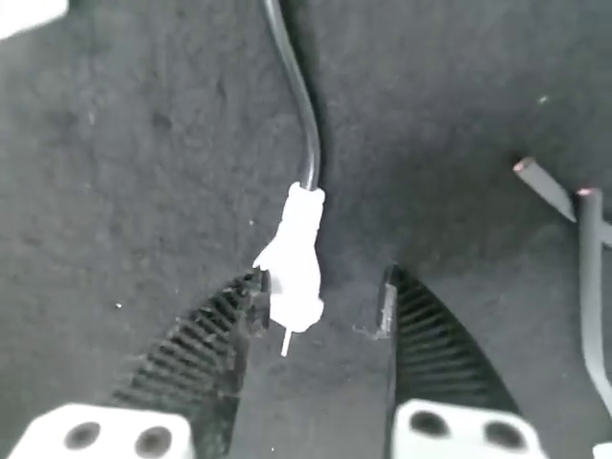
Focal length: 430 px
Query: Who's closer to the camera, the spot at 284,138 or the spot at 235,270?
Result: The spot at 284,138
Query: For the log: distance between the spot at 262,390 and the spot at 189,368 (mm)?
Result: 93 millimetres
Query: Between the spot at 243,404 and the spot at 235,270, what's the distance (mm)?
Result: 78 millimetres
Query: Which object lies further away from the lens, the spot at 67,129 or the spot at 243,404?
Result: The spot at 243,404
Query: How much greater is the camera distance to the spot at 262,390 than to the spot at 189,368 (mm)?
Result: 85 millimetres
